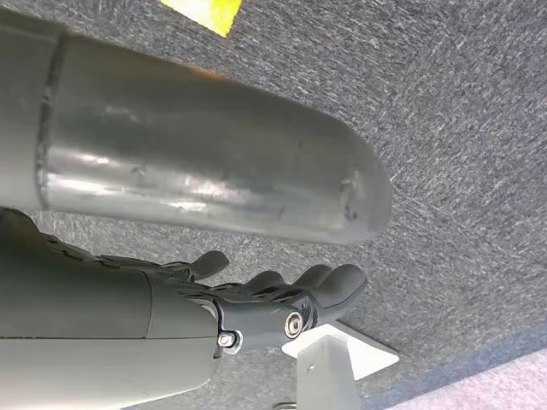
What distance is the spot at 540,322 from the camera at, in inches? Approx. 50.4in.
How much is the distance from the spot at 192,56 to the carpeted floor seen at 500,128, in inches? Approx. 26.6in.
